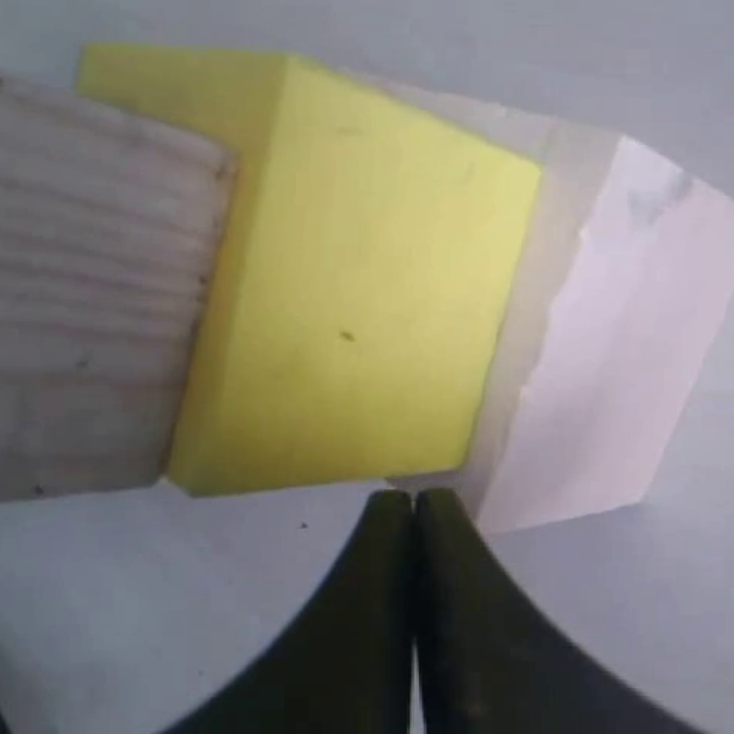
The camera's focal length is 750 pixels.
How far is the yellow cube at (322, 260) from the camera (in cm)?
11.3
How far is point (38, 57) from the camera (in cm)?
47.8
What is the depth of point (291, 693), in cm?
6.7
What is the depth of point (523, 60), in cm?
24.1
